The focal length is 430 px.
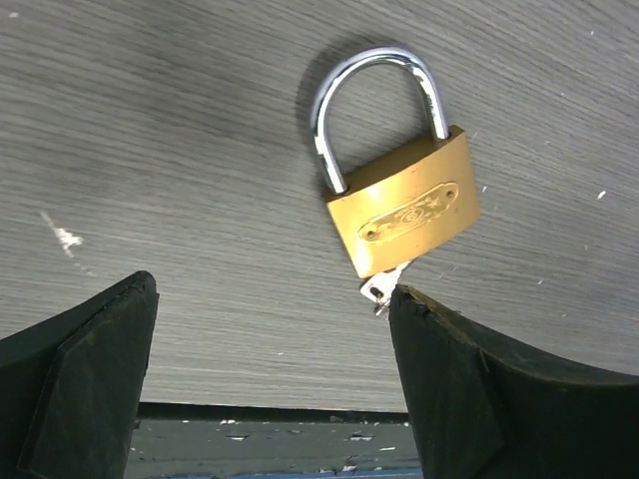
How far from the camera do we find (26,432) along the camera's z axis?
69 millimetres

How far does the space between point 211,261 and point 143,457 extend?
150 millimetres

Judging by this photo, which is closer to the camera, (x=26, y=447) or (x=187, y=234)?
(x=26, y=447)

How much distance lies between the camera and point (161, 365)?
0.224 m

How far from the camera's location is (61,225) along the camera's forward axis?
167mm

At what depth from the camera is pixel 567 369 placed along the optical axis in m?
0.080

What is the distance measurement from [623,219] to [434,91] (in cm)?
17.3

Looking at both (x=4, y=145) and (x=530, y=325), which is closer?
(x=4, y=145)

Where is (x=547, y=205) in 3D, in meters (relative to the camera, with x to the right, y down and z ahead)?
(0.125, -0.019, 0.247)

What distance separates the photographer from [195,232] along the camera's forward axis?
18.8 centimetres

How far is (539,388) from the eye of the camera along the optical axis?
6.8 centimetres

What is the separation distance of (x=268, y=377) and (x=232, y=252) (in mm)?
94

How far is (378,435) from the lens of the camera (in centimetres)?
32.7

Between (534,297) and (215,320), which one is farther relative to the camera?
(534,297)

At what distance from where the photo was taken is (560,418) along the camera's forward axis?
0.208 feet

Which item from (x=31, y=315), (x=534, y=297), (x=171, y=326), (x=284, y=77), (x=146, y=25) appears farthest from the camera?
(x=534, y=297)

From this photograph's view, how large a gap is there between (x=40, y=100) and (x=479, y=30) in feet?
0.556

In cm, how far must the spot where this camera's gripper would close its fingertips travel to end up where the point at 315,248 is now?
6.8

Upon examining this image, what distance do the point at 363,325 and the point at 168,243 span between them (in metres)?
0.125

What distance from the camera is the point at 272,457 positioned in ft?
0.987

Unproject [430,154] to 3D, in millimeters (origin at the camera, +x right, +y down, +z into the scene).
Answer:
(46, -36, 185)

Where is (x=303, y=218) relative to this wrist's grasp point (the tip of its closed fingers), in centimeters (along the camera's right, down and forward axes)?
(0.7, -2.9, 5.3)

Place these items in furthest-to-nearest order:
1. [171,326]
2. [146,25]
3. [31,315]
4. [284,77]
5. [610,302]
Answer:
[610,302] > [171,326] > [31,315] > [284,77] > [146,25]

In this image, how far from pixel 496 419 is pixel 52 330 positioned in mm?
94

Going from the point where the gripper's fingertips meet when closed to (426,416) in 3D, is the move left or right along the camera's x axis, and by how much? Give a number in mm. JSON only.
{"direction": "right", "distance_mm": 44}

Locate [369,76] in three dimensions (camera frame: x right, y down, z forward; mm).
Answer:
(20, -66, 175)

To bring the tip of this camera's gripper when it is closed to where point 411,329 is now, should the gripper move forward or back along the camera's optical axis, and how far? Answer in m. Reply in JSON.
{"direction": "back", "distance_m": 0.020}
